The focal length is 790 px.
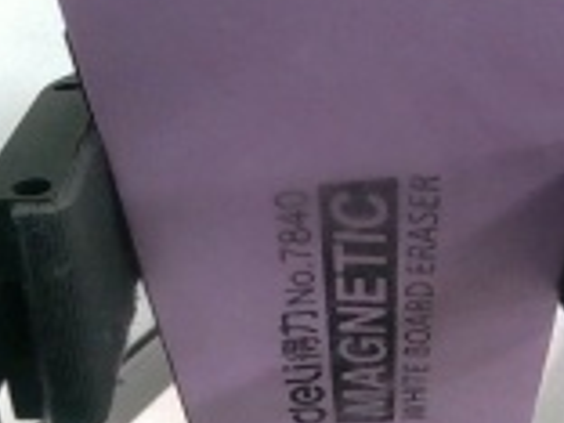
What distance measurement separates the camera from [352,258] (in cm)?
9.7

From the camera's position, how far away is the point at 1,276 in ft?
0.268

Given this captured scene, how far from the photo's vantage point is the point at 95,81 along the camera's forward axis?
8.1cm

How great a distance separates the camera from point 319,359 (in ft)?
0.350

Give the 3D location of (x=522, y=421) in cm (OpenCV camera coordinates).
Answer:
(3.6, 3.1, 11.7)

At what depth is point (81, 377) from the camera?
0.084 meters

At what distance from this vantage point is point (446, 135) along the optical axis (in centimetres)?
8.7

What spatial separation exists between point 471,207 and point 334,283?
20 millimetres

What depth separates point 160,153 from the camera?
0.087m

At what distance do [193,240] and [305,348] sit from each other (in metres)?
0.023

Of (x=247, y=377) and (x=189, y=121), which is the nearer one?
(x=189, y=121)

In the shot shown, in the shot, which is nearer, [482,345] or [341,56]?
[341,56]

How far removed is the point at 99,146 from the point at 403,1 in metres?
0.037

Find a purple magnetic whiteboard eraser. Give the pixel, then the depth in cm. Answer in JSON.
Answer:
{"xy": [345, 157], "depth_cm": 8.9}

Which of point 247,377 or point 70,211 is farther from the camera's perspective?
point 247,377

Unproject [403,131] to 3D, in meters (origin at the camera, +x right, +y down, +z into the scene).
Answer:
(0.013, -0.009, 0.087)

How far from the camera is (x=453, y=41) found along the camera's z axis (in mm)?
80
